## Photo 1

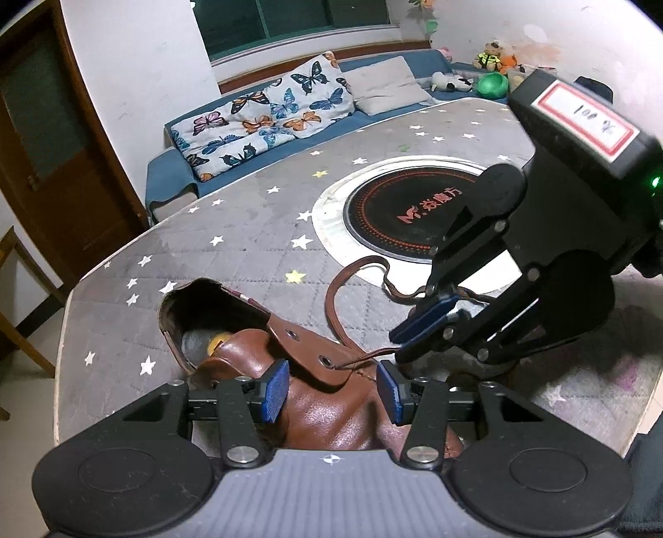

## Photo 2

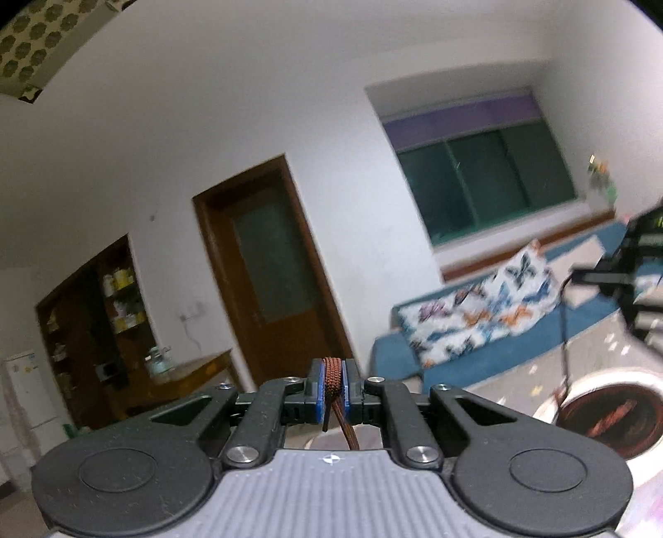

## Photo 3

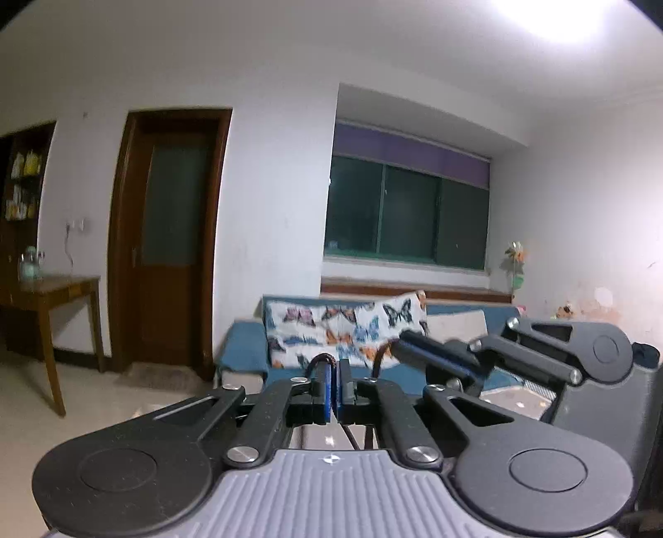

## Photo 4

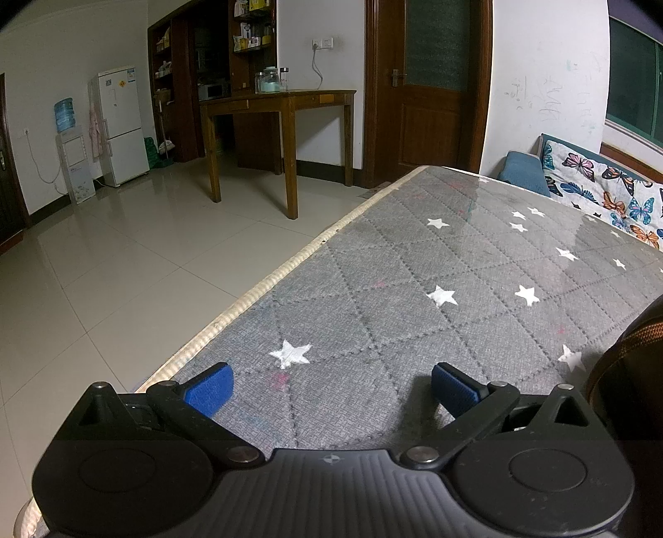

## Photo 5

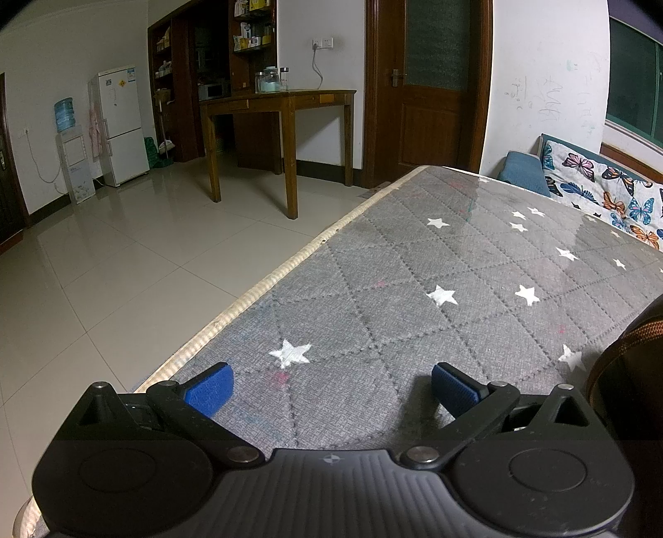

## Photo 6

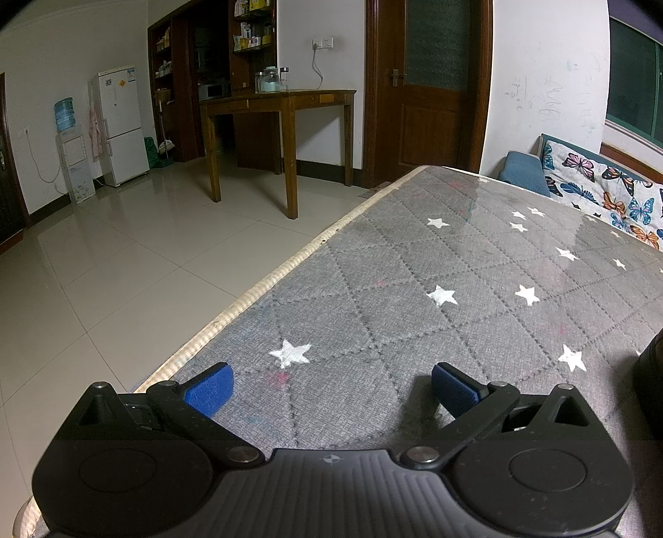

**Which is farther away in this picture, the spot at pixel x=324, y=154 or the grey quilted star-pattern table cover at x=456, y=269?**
the spot at pixel x=324, y=154

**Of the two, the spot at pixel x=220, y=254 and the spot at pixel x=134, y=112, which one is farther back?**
the spot at pixel x=134, y=112

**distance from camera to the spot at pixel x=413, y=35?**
156 cm

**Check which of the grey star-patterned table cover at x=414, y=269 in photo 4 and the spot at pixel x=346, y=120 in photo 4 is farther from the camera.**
the spot at pixel x=346, y=120 in photo 4

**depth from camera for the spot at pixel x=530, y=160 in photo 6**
121 cm

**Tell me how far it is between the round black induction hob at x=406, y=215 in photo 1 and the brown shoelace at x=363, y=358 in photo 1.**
23 cm

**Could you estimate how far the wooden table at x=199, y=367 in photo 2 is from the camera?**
184 cm

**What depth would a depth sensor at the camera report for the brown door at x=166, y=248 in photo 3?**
217 cm

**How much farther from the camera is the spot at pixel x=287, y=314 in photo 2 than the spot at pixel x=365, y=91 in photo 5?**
75 cm

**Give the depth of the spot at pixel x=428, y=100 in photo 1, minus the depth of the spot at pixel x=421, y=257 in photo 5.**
153 cm

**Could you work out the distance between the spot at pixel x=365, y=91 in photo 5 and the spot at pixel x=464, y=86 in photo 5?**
70 cm

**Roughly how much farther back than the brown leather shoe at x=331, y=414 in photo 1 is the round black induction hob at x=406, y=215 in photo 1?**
21 cm

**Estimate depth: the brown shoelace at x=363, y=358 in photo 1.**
21 cm

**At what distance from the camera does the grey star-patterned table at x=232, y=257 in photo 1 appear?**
39 cm

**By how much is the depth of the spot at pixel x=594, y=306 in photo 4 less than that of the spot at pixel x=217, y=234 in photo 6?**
145 cm

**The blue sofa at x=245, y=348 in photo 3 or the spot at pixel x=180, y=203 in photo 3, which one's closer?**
the blue sofa at x=245, y=348 in photo 3

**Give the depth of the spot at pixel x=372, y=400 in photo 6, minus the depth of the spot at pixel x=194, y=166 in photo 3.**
-198 cm

